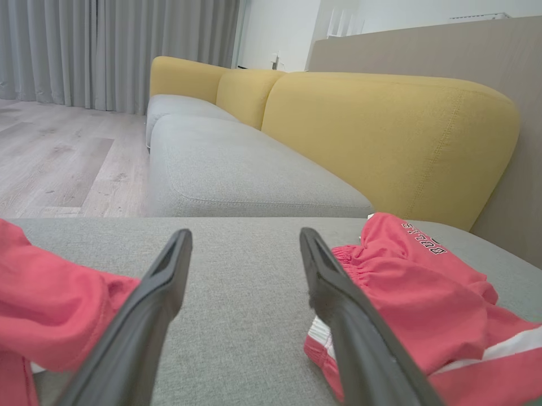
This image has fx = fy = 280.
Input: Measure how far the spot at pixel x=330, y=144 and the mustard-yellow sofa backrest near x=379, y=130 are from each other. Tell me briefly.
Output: About 21.7 cm apart.
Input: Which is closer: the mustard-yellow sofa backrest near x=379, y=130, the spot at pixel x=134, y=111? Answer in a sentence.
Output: The mustard-yellow sofa backrest near x=379, y=130 is nearer.
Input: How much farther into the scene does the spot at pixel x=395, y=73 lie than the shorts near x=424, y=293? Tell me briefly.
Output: 97.9 cm behind.
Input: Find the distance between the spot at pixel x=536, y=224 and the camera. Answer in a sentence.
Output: It's 75.3 cm away.
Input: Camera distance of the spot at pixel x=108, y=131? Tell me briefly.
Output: Approximately 217.8 cm.
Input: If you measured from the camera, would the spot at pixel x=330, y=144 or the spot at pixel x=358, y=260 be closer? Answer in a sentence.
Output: The spot at pixel x=358, y=260 is in front.
